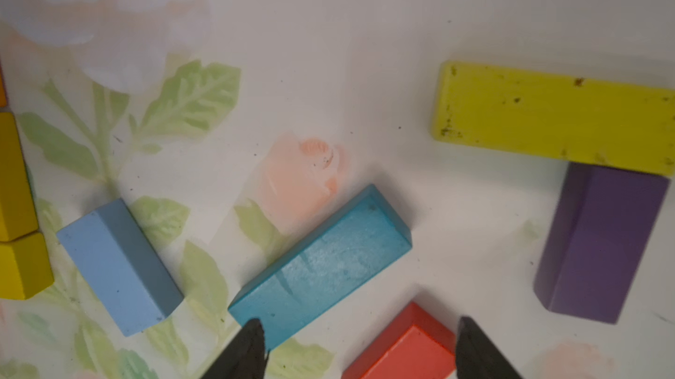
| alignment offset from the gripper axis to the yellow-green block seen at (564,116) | 7.6 centimeters to the right, then 4.5 centimeters up |
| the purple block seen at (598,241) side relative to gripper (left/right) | right |
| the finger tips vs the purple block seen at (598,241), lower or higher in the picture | lower |
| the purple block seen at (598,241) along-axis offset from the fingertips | 3.5 centimeters |
